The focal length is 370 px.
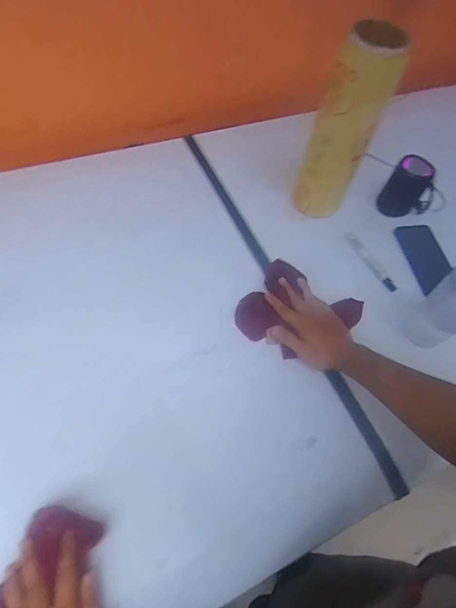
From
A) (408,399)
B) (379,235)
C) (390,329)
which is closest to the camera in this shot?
(408,399)

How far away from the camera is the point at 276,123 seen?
0.719 meters

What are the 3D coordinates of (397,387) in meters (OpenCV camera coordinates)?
(0.237, 0.116, 0.513)

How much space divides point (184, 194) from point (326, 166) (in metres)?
0.289

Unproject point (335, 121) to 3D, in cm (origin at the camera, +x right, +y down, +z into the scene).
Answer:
(17.7, -30.2, 60.6)

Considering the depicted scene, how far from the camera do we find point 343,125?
1.972 ft

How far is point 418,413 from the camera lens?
491 mm

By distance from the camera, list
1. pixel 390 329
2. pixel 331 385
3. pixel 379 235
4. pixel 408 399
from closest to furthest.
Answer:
pixel 408 399 < pixel 331 385 < pixel 390 329 < pixel 379 235

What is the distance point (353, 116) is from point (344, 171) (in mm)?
103

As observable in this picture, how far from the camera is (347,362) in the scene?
555 millimetres

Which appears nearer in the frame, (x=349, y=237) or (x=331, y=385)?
(x=331, y=385)

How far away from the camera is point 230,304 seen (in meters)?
0.657

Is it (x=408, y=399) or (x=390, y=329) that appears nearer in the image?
(x=408, y=399)

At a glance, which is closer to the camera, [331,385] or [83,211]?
[331,385]

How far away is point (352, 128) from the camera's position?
23.47 inches

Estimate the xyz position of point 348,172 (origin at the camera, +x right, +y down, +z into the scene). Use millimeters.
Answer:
(217, -238, 663)

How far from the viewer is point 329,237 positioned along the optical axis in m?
0.769

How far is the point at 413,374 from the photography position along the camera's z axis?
506mm

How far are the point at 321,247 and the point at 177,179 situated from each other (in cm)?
34.1

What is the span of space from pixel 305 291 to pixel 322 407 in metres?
0.199

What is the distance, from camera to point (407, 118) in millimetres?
858

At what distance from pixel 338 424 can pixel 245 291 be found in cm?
27.2

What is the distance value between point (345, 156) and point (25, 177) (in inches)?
23.51
